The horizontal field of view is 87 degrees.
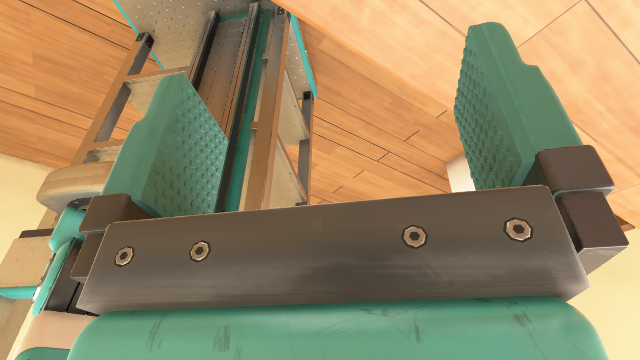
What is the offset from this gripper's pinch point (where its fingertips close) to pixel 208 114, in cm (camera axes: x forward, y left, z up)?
(0.6, 4.6, -0.7)

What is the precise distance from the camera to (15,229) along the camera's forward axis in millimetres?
1851

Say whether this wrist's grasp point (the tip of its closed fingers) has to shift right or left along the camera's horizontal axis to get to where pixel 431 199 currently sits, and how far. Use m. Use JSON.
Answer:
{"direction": "right", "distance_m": 0.019}

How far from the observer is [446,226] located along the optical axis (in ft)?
0.205

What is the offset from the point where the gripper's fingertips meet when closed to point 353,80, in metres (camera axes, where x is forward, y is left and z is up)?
(1.356, -0.145, 0.404)

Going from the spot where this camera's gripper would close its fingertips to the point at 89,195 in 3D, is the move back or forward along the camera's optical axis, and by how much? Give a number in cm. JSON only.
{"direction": "forward", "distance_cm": 32.7}

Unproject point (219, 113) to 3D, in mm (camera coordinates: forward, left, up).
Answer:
(834, 248, 164)

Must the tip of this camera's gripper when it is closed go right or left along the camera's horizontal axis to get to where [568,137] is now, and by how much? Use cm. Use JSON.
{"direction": "right", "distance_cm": 5.3}

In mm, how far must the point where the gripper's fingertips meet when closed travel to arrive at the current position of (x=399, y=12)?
438

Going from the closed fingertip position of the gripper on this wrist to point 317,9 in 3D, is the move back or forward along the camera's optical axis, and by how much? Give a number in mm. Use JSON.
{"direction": "forward", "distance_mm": 364}

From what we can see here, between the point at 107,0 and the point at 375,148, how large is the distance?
1.342 m

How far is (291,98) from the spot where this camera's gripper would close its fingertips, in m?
0.958

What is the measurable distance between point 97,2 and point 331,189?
60.00 inches

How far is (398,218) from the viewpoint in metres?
0.065

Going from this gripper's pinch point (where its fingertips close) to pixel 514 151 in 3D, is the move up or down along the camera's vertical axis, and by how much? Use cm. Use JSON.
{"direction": "down", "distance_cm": 2.6}

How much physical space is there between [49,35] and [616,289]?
3.212 meters

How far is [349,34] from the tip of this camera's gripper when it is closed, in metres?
0.443

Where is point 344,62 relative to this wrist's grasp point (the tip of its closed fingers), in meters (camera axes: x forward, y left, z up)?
(1.278, -0.099, 0.456)

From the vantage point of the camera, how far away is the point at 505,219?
0.061 m

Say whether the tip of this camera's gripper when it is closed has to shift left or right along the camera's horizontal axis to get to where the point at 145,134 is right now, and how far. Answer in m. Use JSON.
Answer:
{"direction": "left", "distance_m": 0.056}
